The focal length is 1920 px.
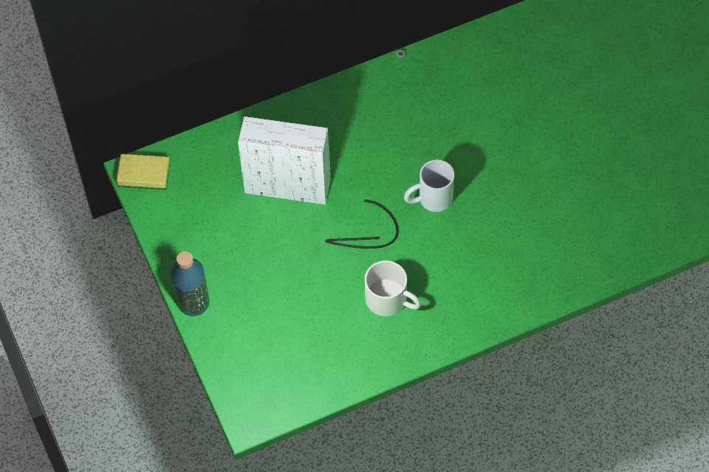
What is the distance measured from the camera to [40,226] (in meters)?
4.74

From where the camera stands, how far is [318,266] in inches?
147.85

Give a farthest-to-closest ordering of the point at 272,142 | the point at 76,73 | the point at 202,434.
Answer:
the point at 202,434, the point at 76,73, the point at 272,142

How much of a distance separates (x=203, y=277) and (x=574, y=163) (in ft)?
2.62

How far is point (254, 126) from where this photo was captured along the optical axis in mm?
3674

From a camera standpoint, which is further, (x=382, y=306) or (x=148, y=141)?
(x=148, y=141)

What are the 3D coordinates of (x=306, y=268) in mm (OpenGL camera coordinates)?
(-95, -63, -3754)

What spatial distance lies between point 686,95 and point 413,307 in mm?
750

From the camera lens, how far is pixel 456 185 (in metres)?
3.84

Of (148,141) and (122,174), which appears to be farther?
(148,141)

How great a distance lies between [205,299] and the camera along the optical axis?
3.68 metres

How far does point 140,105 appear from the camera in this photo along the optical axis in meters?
4.41

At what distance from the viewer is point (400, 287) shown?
3.73 m

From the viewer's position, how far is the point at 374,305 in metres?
3.68

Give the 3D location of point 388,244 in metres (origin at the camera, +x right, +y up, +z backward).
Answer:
(0.066, -0.017, -3.771)

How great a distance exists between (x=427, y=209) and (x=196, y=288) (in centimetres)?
50.9

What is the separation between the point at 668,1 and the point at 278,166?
0.94m

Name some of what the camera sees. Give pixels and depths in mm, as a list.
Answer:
- box (285, 160): 3690 mm
- mug (433, 186): 3830 mm
